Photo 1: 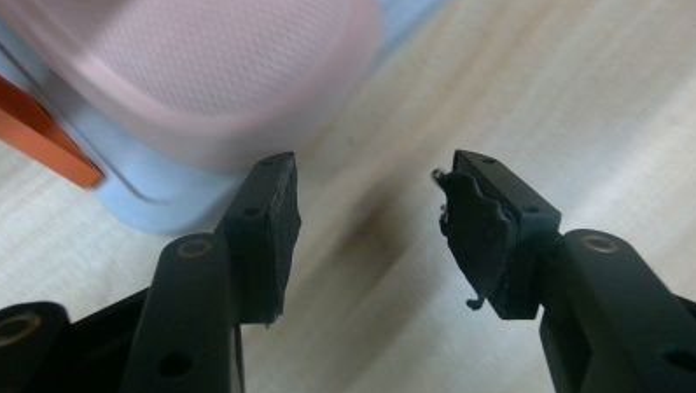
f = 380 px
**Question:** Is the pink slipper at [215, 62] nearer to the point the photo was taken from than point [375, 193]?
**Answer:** Yes.

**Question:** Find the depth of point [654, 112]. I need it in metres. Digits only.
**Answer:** 0.137

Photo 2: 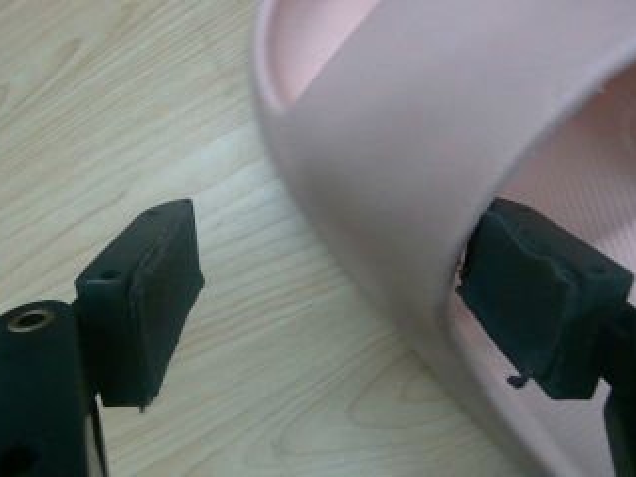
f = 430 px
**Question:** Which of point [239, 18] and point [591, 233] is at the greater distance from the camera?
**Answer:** point [239, 18]

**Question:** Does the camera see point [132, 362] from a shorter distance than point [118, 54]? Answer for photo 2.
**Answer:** Yes.

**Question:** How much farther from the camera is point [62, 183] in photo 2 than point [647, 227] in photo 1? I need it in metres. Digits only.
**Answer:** 0.075

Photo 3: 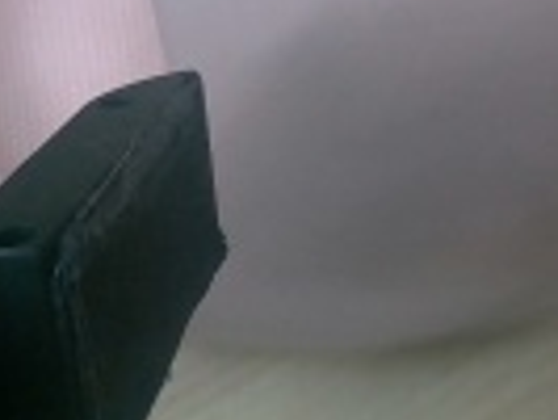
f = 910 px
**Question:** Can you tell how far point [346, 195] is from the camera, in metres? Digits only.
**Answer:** 0.164

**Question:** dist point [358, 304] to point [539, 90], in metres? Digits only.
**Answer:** 0.056

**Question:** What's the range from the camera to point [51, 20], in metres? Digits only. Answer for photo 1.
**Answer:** 0.100

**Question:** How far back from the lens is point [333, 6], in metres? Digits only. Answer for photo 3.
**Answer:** 0.153

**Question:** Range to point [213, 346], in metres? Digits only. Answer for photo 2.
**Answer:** 0.177

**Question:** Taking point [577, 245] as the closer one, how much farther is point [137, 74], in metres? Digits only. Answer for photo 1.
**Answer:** 0.028

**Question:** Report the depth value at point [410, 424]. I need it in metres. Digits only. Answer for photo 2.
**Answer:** 0.156

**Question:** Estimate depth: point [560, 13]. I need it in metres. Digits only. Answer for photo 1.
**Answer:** 0.142

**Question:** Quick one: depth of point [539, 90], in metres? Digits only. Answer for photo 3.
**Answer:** 0.147

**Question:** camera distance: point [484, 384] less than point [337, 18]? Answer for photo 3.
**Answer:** No.

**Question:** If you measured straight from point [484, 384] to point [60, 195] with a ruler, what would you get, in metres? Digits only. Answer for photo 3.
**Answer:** 0.116

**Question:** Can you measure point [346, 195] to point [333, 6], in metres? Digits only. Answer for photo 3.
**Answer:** 0.034

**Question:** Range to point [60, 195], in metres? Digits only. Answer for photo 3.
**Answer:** 0.084

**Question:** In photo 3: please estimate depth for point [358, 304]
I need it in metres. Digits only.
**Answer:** 0.178

